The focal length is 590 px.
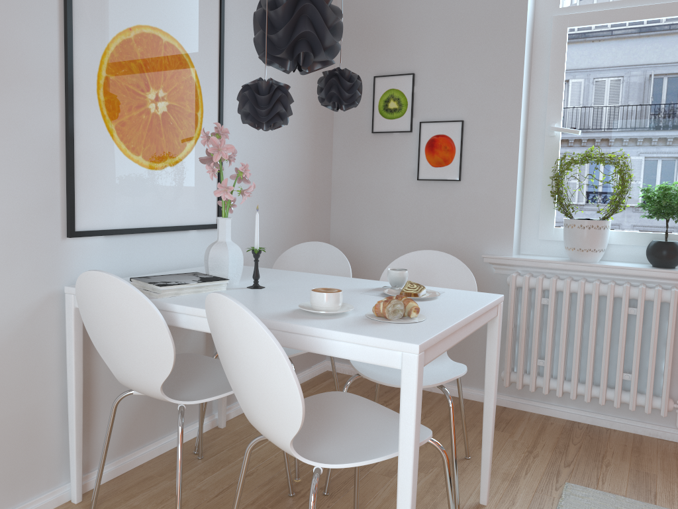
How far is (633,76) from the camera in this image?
2.88 m

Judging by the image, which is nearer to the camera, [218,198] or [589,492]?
[589,492]

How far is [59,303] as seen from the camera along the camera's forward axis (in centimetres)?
201

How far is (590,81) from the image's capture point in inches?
117

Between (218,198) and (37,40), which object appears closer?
(37,40)

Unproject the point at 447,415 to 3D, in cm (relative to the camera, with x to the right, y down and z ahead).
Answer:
(64, 85, 298)

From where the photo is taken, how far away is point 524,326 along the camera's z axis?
2.93 m

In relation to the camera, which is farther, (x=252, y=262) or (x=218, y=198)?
(x=252, y=262)

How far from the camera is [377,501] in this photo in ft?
7.00

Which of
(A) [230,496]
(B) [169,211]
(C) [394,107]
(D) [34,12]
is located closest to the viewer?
(D) [34,12]

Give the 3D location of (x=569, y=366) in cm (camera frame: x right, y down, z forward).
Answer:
(126, 60, 296)

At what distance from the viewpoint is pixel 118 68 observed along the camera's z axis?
2138 millimetres

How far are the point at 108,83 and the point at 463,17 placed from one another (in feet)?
6.32

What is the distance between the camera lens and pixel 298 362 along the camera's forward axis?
11.2ft

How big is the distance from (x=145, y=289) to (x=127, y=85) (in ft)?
2.65

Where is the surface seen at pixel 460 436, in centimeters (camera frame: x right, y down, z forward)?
(65, 88, 273)

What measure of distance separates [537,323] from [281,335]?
179 centimetres

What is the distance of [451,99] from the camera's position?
318cm

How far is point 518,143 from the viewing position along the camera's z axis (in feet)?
9.89

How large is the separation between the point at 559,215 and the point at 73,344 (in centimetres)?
242

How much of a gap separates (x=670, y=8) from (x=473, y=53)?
91cm

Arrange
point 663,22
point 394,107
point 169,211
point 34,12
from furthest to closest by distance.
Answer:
point 394,107, point 663,22, point 169,211, point 34,12

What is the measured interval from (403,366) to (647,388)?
1868mm
